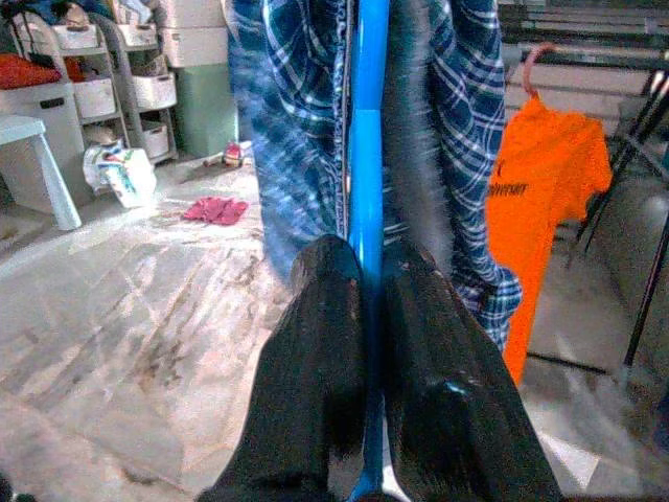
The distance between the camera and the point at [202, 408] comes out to one thousand twenty-three millimetres.
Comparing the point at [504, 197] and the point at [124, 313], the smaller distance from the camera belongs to the point at [504, 197].
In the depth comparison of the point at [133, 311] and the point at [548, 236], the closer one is the point at [548, 236].
